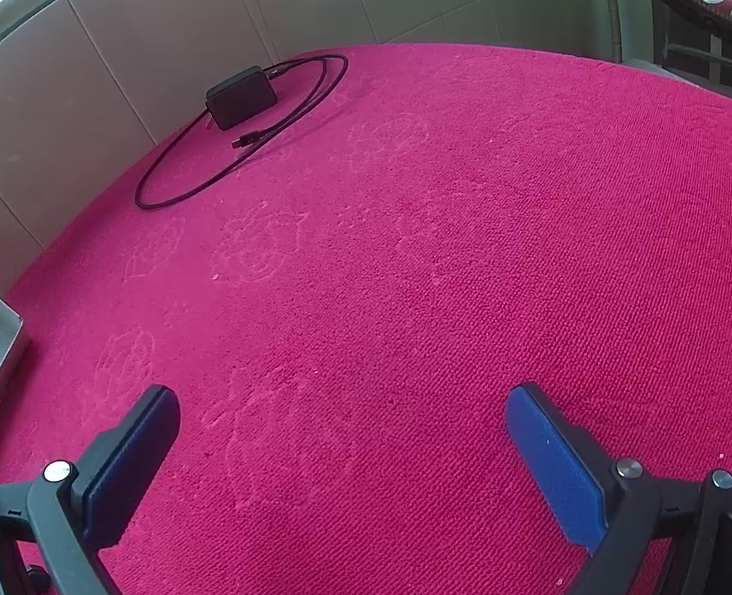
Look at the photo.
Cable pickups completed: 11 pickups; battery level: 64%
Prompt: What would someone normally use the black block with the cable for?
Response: Powering or charging electronic devices.

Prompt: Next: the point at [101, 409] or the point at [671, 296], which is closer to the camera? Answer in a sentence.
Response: The point at [671, 296] is nearer the lens.

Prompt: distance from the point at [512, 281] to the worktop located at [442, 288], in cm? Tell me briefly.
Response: Straight line: 3 centimeters.

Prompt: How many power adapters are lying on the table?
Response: There is one power adapter on the table.

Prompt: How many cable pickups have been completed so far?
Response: So far, 11 pickups have been completed.

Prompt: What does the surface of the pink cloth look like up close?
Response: It has a fine ribbed, bumpy texture with faint outlined designs on it.

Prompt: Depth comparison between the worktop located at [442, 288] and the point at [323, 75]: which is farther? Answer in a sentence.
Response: I think the point at [323, 75].

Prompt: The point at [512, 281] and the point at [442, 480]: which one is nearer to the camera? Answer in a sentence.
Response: The point at [442, 480] is nearer the lens.

